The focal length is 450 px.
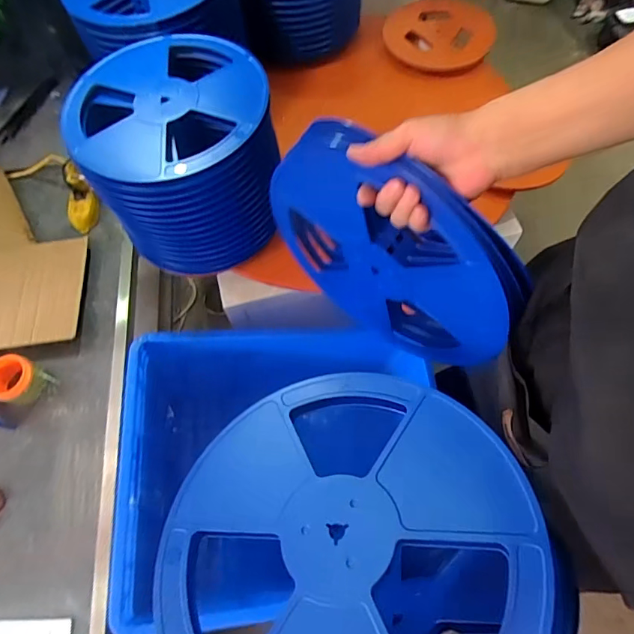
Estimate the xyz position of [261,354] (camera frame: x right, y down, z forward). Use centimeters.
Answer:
(-12.2, 8.2, 97.8)

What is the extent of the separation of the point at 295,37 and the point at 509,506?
112.3cm

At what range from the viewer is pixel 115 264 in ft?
3.189

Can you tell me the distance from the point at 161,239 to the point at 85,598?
0.597 m

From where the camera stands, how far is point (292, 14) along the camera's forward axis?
1.048 metres

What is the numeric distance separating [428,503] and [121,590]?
1.864ft

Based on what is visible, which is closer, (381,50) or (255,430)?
(255,430)

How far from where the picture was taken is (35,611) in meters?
0.709

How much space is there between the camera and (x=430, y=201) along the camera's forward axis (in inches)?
15.47

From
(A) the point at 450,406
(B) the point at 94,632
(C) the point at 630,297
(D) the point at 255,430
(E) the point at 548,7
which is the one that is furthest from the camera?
(E) the point at 548,7

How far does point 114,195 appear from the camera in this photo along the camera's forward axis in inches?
27.08

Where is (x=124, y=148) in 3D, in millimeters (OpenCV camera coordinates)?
(-295, -257, 685)

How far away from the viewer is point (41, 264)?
943 millimetres

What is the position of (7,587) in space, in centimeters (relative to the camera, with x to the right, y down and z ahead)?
(-49.9, 43.6, 72.5)

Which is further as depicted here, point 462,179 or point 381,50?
point 381,50

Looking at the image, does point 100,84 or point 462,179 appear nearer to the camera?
point 462,179

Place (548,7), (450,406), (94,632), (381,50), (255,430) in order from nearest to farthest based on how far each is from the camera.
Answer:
(450,406) → (255,430) → (94,632) → (381,50) → (548,7)

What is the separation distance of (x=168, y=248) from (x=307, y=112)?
1.918 ft

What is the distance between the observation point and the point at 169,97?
2.342 ft

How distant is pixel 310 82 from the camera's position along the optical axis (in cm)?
112.5

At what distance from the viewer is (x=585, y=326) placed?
0.261 meters

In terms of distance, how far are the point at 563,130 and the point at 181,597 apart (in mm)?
482

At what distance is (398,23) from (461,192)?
1.022 meters
